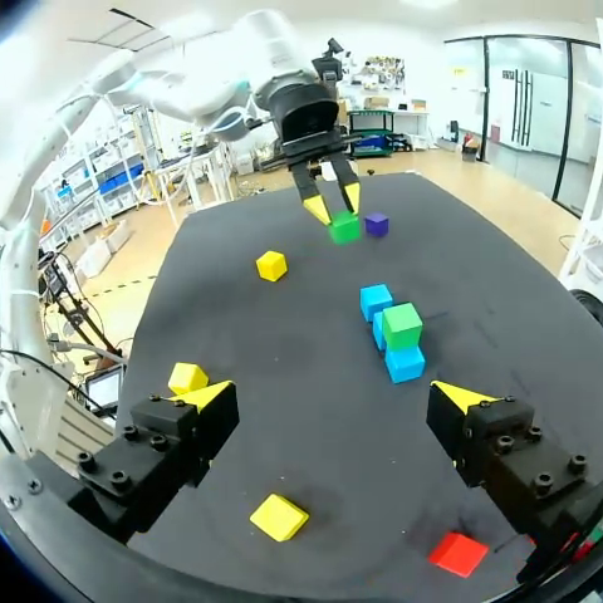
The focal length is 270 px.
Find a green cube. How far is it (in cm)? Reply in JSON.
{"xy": [402, 325], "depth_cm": 22.8}
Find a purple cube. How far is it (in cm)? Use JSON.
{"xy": [377, 222], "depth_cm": 43.7}
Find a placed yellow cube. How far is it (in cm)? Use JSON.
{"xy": [187, 377], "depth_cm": 22.6}
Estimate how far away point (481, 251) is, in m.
0.410
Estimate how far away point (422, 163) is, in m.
3.300
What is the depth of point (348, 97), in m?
3.282
